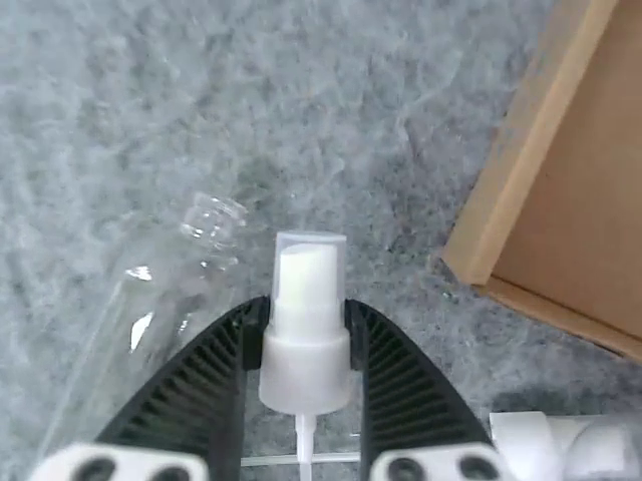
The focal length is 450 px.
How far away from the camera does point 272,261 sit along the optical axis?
16.9 cm

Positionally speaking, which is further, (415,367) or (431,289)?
(431,289)

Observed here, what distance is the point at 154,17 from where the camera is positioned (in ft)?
0.56

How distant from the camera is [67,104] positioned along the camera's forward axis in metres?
0.18

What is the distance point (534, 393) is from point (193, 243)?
135 millimetres

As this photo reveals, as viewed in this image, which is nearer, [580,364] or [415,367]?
[415,367]

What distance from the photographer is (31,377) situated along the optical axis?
0.18 meters

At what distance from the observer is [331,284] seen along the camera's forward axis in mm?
119

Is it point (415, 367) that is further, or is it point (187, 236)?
point (187, 236)

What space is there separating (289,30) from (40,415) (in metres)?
0.18

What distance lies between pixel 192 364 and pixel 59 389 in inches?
4.61

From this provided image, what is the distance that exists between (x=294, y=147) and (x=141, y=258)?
73 mm

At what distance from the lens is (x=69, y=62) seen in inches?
6.94

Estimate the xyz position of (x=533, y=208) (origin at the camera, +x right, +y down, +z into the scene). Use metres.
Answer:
(0.071, -0.011, 0.159)

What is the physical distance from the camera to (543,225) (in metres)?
0.16

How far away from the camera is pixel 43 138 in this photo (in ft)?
0.59

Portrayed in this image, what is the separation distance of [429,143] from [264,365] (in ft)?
0.31

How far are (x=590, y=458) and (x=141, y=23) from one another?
0.22 meters

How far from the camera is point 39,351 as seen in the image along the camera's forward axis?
183 mm

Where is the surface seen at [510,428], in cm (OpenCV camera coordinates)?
(6.1, 6.3, 15.3)

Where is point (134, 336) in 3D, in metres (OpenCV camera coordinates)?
(-0.076, 0.037, 0.177)
